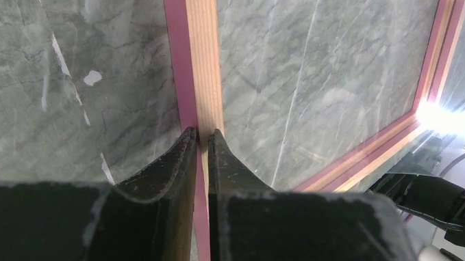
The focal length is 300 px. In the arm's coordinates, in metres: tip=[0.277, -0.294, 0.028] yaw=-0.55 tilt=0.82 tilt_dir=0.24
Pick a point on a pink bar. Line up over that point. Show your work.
Pink bar: pixel (174, 25)
Where the gripper would land: (184, 121)
Error right in the image ≈ -0.009 m
Error up in the image ≈ 0.053 m
Image right, in the arm's axes = (cos(yaw), sin(yaw)) = (cos(-0.55), sin(-0.55)) = (0.853, -0.523)
Image up, in the arm's axes = (-sin(yaw), cos(yaw)) = (0.523, 0.853)
Move = error right × image right + error up × image up = -0.009 × (0.853, -0.523) + 0.053 × (0.523, 0.853) = (0.020, 0.050) m
New position = tip + move = (0.277, -0.294) + (0.020, 0.050) = (0.297, -0.244) m
Length of the move = √(0.020² + 0.050²) = 0.054 m
Lined up to begin with (within 0.02 m)? 0.054 ≥ 0.02, so no
